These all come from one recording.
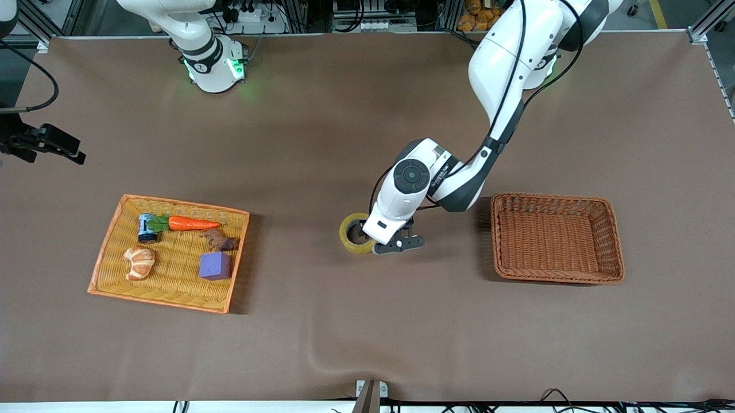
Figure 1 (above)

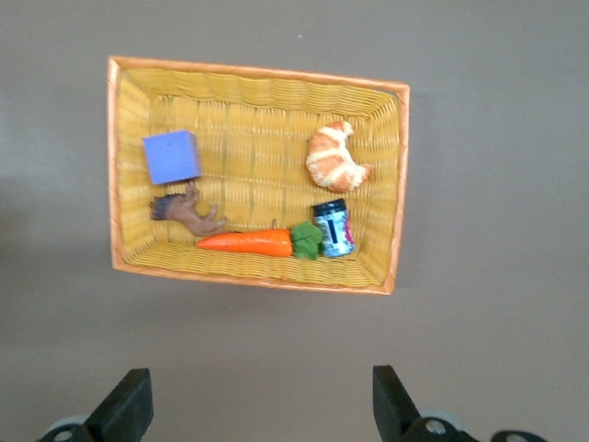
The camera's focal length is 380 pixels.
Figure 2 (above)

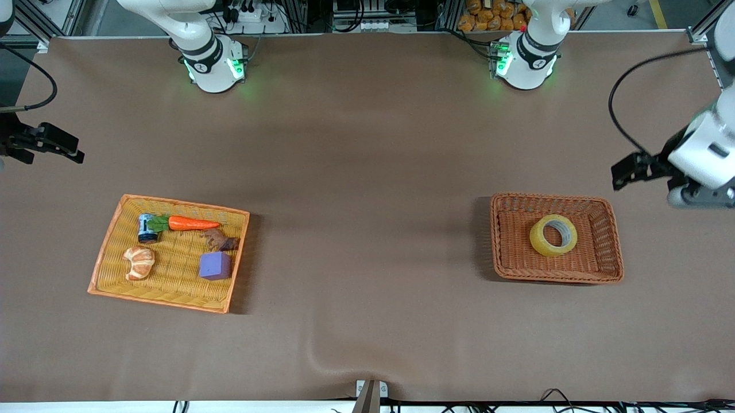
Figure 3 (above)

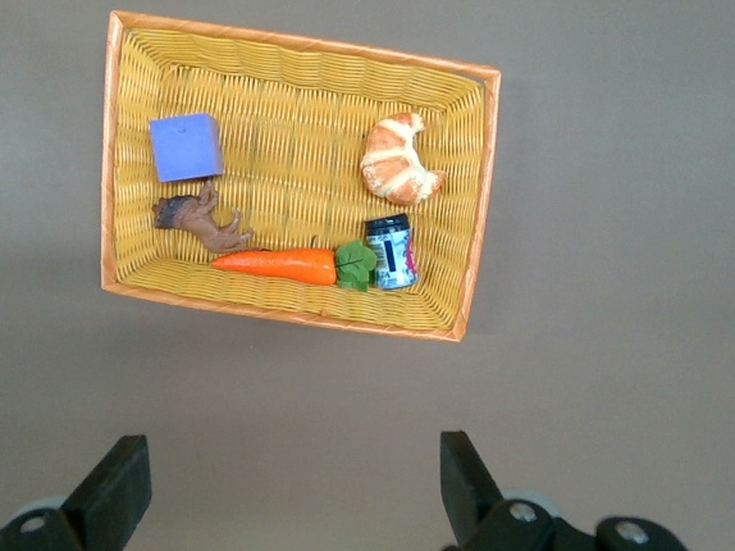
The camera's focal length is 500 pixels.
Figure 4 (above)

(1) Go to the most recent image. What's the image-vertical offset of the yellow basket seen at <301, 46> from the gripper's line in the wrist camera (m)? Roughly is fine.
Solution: up: 0.23 metres
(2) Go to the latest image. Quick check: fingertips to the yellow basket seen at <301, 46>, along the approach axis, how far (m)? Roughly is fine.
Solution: 0.34 metres
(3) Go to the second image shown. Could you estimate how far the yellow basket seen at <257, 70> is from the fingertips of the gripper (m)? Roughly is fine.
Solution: 0.41 metres
